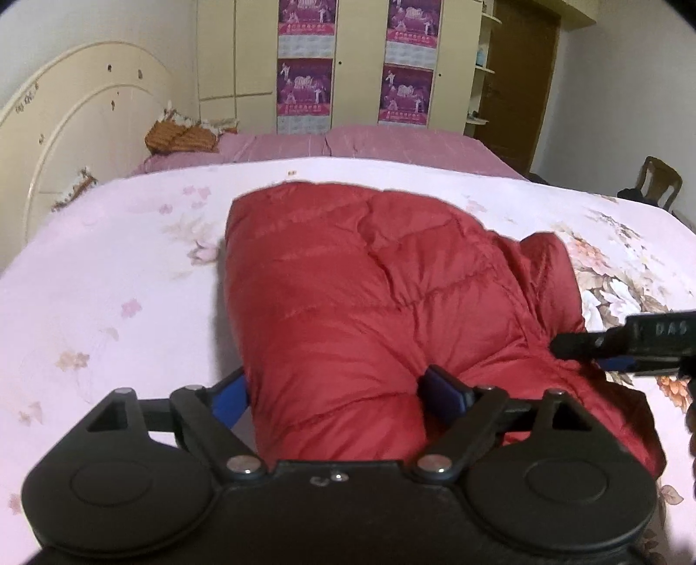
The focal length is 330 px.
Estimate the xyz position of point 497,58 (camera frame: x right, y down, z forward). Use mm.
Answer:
(1404, -2153, 2113)

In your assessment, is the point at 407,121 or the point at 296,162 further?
the point at 407,121

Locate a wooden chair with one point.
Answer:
[659,183]

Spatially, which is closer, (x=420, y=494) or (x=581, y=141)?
(x=420, y=494)

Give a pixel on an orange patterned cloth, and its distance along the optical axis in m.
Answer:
(179, 137), 1.262 m

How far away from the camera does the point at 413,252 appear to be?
7.17 inches

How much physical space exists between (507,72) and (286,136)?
226.4cm

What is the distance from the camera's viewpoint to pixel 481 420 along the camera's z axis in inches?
3.09

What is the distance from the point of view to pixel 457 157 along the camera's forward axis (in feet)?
4.75

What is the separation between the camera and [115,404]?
7.8cm

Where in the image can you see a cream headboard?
(65, 144)

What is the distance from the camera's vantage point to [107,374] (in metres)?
0.19

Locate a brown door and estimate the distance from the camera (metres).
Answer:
[518, 87], 2.313 metres

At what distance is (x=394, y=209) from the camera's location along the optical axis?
206 millimetres

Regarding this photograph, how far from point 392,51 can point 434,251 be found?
2.32 meters

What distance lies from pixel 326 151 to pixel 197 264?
4.243ft

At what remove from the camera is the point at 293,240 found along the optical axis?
0.606 feet

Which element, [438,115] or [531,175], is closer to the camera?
[438,115]

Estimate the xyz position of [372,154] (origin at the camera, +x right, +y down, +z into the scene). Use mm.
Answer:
(131, -631, 1365)

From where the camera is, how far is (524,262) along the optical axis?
0.652 feet

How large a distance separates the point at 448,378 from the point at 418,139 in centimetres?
180.1

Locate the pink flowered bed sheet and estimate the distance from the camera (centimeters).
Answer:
(109, 283), 25.9 centimeters
